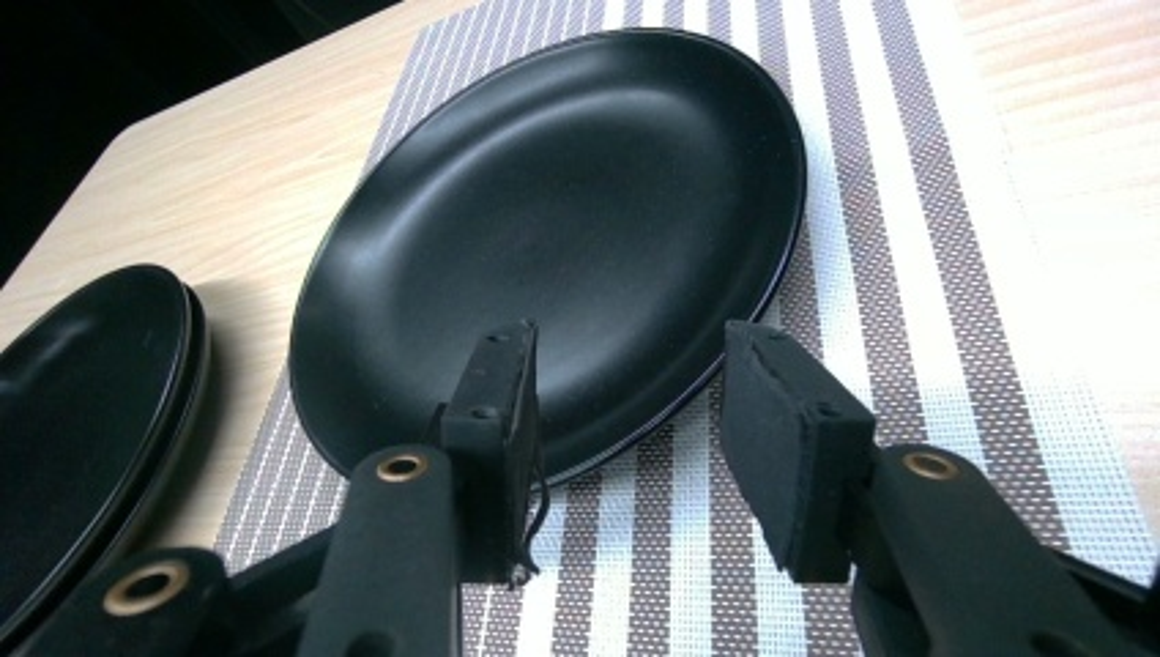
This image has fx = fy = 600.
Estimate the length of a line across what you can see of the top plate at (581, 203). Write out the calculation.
Real size ~ 20.0 cm
Edge pixels: (343, 471), (752, 63)
Apparent size = sqrt((752 - 343)**2 + (471 - 63)**2) = 578 px
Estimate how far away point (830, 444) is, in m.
0.071
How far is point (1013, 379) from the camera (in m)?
0.150
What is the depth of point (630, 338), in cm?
20.4
